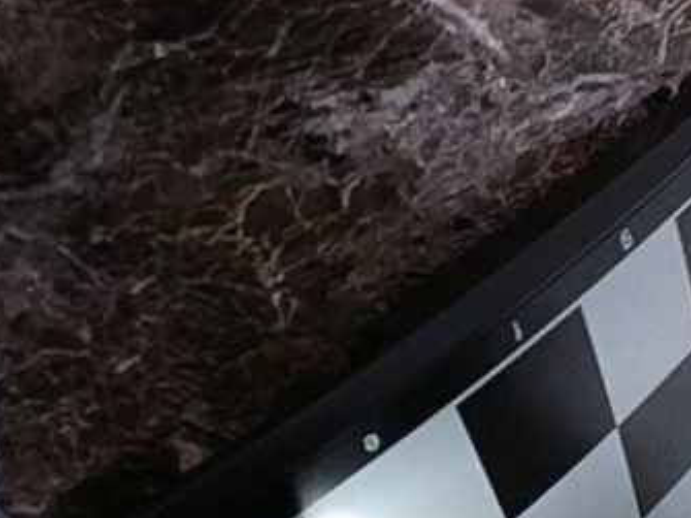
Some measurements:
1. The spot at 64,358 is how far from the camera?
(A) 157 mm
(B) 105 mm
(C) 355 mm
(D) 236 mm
B
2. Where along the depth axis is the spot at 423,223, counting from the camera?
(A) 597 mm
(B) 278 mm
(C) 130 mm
C
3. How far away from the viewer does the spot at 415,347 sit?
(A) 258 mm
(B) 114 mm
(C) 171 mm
B
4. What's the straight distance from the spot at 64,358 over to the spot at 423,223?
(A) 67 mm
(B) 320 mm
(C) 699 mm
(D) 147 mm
A
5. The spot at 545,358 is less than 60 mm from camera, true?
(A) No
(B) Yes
A
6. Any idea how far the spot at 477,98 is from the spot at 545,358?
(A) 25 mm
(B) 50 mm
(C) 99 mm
B
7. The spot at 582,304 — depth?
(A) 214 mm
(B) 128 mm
B
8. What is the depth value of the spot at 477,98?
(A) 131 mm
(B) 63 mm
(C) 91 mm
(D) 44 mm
A
